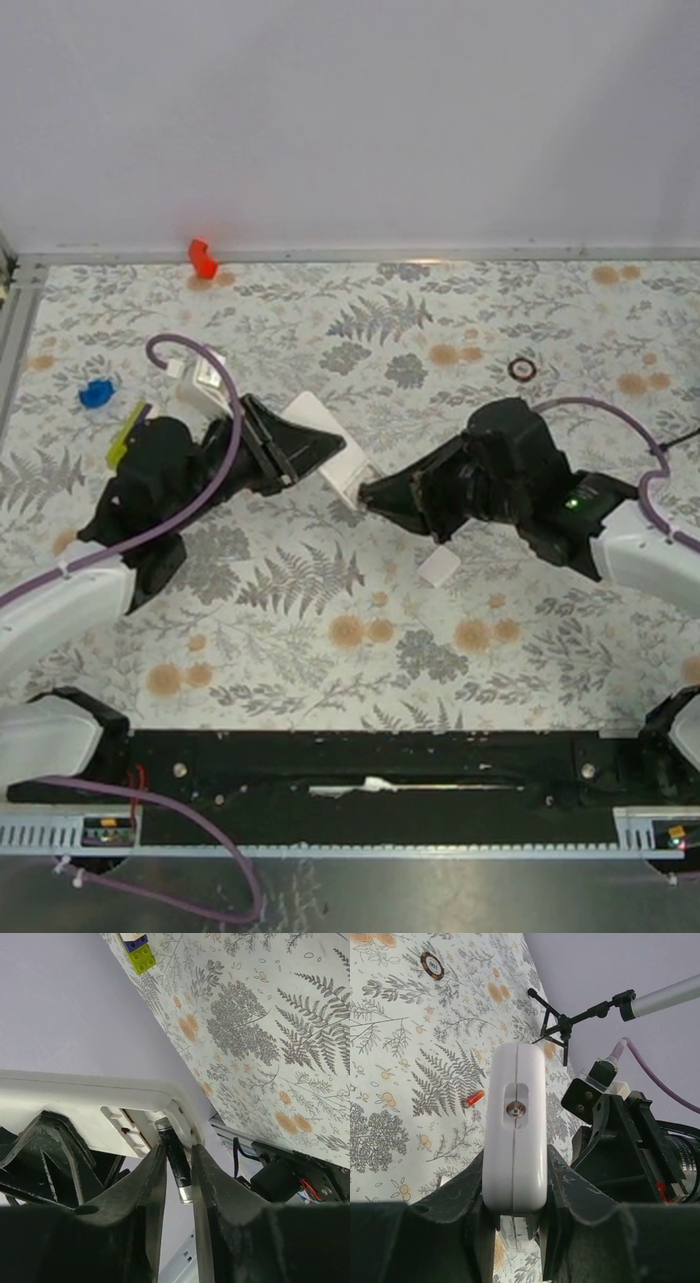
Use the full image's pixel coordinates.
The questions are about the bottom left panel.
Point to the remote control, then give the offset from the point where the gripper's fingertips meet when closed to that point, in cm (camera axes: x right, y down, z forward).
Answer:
(73, 1102), offset (-4.7, -2.2, -0.9)

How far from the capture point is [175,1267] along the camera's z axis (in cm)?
47.1

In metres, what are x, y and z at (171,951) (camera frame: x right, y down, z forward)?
(-0.004, -0.196, 0.397)

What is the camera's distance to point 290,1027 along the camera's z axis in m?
0.293

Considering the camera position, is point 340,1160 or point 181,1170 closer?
point 181,1170

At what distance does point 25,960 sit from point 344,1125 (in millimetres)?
658

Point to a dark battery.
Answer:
(176,1165)

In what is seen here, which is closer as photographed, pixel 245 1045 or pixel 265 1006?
pixel 265 1006

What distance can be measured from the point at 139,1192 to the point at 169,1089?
0.051 metres

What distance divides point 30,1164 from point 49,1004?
1.796 feet

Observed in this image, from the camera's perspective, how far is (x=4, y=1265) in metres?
0.030

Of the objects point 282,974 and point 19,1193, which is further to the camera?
point 282,974

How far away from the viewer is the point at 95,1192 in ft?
0.651

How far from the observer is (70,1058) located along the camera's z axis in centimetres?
68.6

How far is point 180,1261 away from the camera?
0.472 meters

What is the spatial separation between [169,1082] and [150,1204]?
5.6 centimetres

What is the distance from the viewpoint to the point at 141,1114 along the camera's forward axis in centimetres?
14.5

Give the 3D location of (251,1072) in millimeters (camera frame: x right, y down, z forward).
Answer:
(102, -47, 422)

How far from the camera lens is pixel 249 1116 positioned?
20.83 inches
